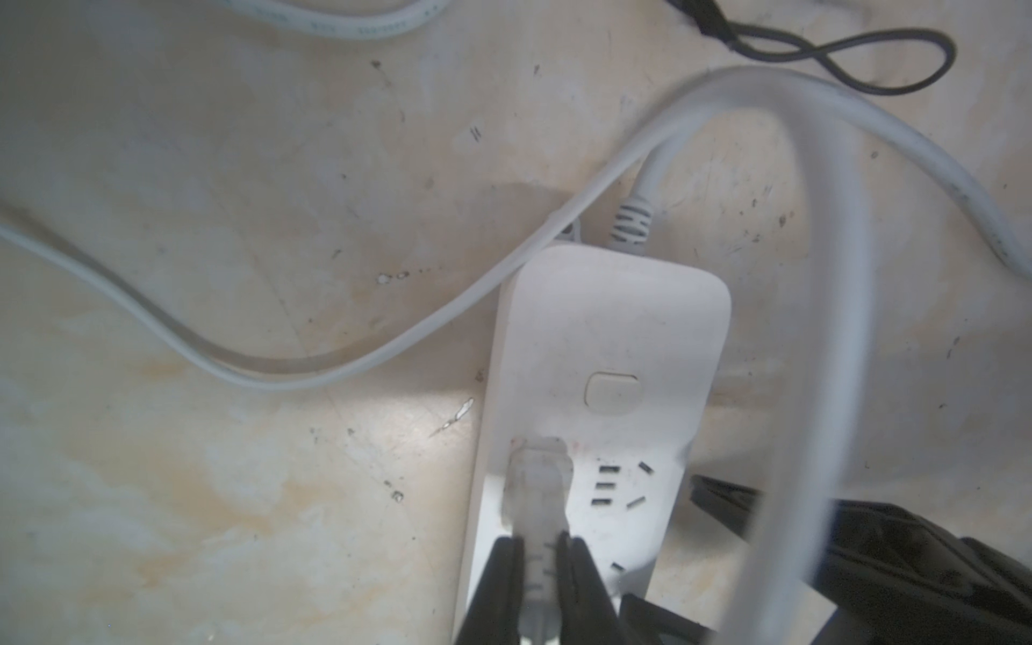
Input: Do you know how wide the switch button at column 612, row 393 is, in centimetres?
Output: 1.2 cm
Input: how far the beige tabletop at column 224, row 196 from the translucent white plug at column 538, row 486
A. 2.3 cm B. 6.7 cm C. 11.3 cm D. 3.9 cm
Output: C.
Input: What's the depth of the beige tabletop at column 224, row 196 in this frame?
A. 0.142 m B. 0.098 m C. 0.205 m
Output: B.
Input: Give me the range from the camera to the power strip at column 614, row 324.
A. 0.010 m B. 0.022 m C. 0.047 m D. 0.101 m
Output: D.
